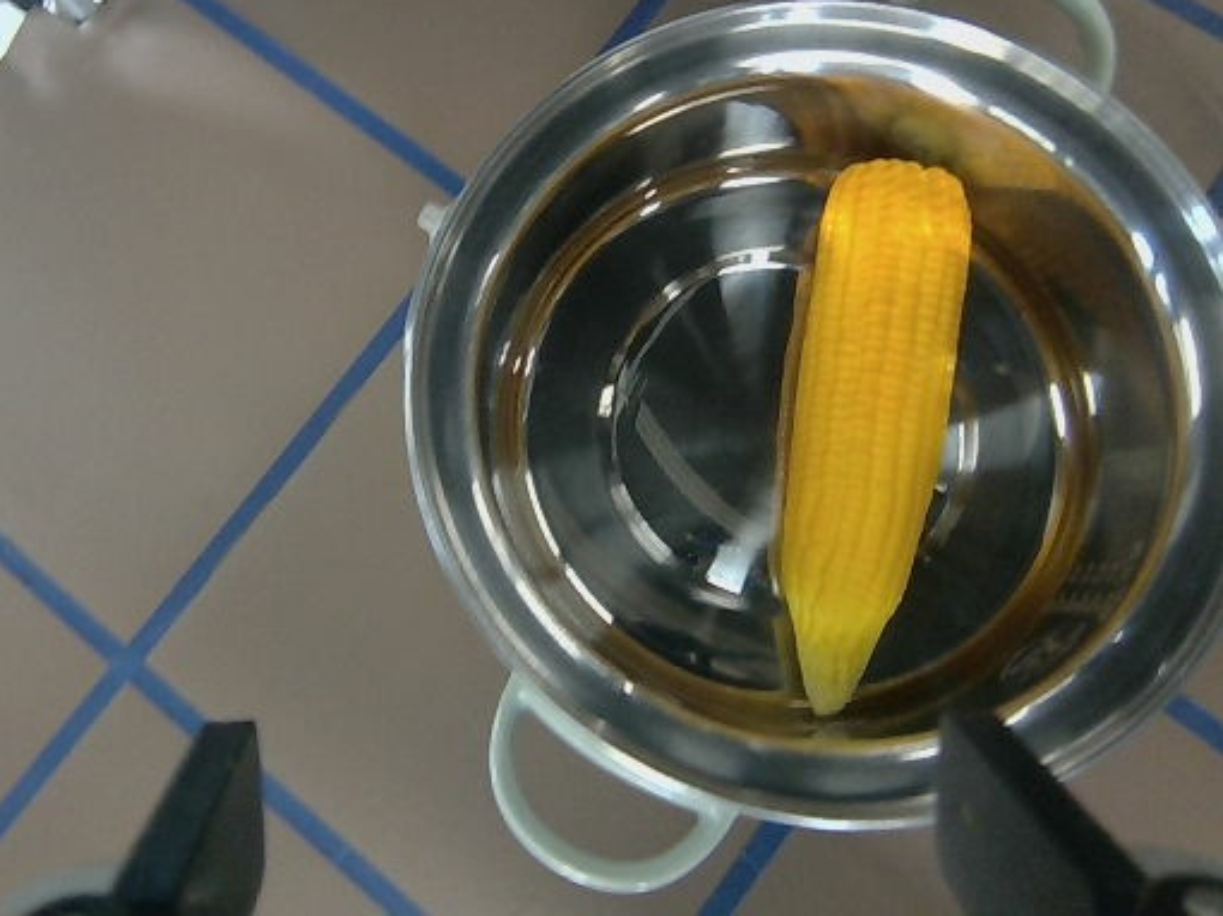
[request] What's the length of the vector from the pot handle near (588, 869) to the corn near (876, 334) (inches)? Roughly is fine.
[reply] About 7 in.
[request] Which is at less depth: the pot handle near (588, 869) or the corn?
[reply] The pot handle.
